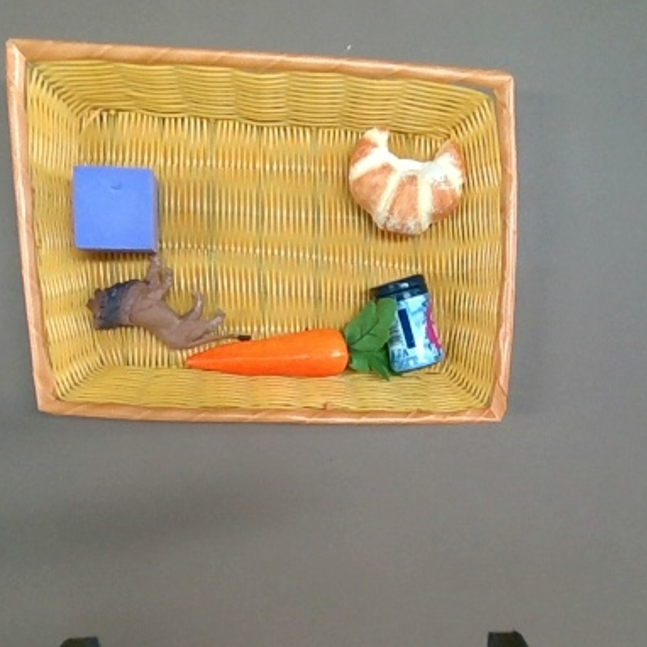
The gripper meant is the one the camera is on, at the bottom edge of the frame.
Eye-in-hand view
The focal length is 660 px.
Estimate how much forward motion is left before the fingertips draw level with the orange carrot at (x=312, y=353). 16.5 in
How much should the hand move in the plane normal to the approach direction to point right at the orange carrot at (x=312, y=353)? 0.4 in left; 2.3 in up
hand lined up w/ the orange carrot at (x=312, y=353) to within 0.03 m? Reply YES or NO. NO
